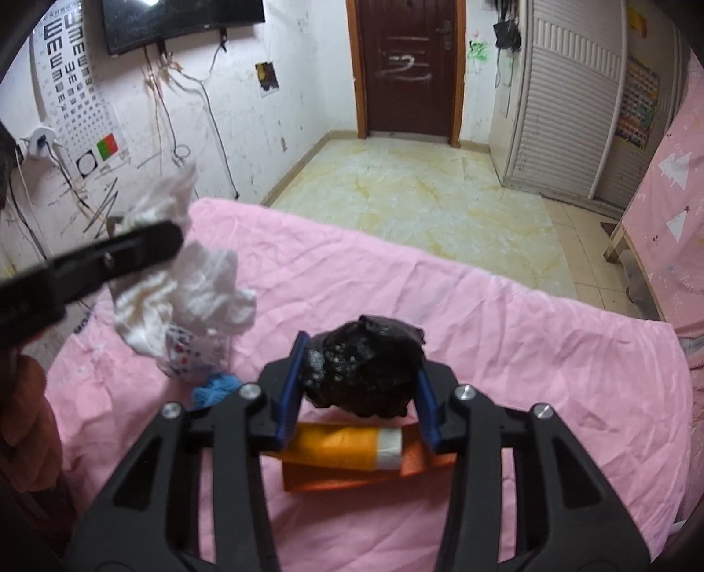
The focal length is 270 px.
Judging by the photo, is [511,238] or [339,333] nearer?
[339,333]

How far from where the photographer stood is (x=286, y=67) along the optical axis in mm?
1363

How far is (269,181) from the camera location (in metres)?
1.551

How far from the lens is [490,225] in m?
1.346

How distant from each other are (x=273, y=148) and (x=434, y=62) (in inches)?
56.13

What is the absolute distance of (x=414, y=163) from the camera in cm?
183.9

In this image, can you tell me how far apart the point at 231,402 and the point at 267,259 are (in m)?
0.146

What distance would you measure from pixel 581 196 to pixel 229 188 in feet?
7.511

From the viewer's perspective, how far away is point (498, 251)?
122.1 centimetres

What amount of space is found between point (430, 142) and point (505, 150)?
78.1 cm

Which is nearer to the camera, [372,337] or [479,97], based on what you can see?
[372,337]

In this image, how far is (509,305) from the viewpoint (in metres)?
0.159

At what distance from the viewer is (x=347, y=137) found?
2250mm

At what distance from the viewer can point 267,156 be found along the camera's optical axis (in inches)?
57.66

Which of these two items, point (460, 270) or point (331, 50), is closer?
point (460, 270)

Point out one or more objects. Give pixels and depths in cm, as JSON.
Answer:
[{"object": "orange tube", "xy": [339, 447], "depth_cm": 8.7}, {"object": "black plastic wad", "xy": [365, 365], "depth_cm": 8.9}]

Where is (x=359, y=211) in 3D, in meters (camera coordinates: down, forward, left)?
(-0.368, 1.489, -0.014)

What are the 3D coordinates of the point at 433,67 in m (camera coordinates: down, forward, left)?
(-1.647, 1.601, -0.602)
